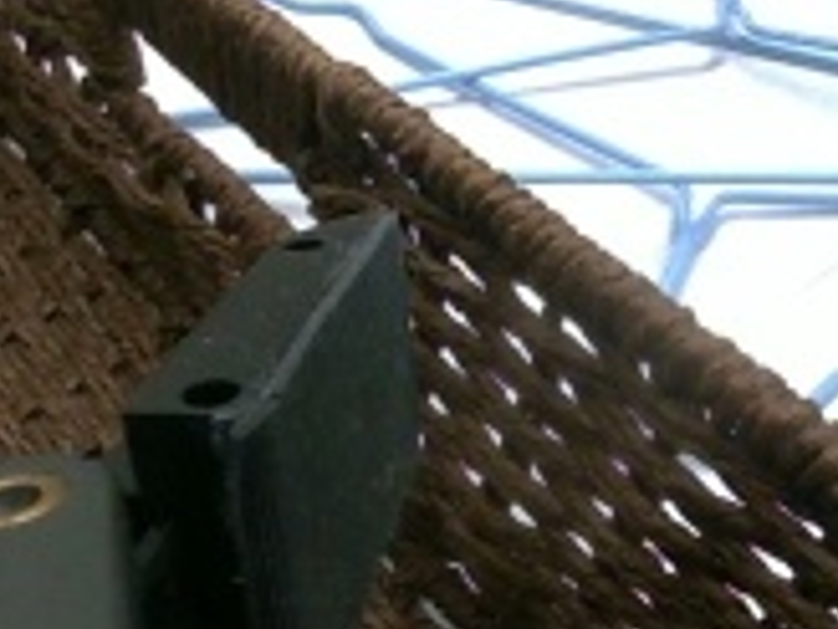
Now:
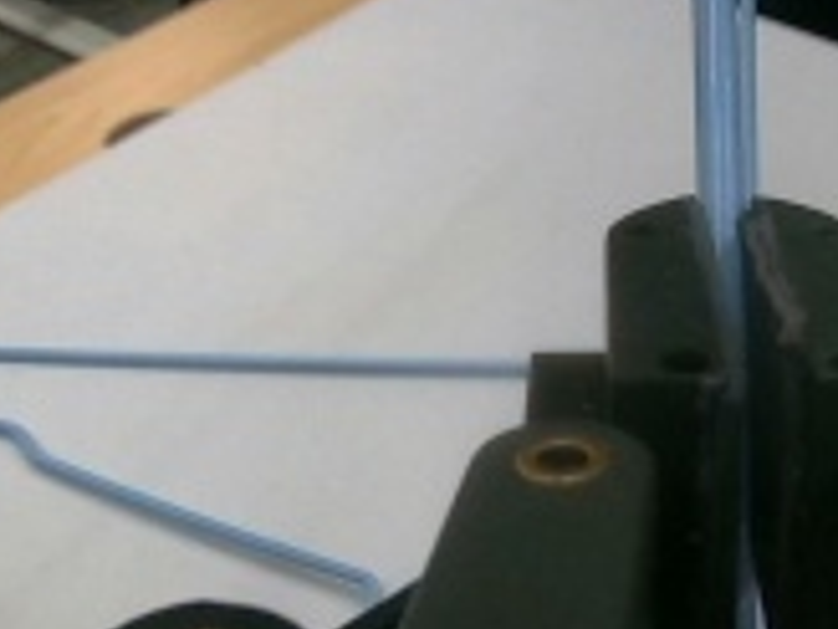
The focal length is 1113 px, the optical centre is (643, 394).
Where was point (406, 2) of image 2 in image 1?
out of view
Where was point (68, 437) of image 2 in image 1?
[397, 24]
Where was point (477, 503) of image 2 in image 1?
on the gripper
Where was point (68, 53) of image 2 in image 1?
out of view
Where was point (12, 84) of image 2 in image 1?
out of view
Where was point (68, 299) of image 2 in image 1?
out of view
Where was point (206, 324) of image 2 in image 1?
out of view
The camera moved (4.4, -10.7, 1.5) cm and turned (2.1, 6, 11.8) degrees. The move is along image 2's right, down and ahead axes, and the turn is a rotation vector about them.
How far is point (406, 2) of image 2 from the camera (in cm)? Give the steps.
Match in image 1: out of view, so can't triangulate
Estimated depth ≈ 58.9 cm
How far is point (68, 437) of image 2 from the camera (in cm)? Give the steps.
Match in image 1: (397, 24)
Lens distortion: small
Corrected for the turn = (397, 24) rotated by (-2.1, -6, -11.8) degrees = (207, 128)
Shift in y = 128 − 437 = -309 px
Pixels from centre = 128 − 394 = -266 px
Depth = (focal length × move down − pixels from centre × move ahead) ÷ shift = (1113 × (-10.7) − (-266) × 1.5) ÷ (-309) = (-11909.1 − (-399)) ÷ (-309) = -11510.1 ÷ (-309) = 37.2 cm
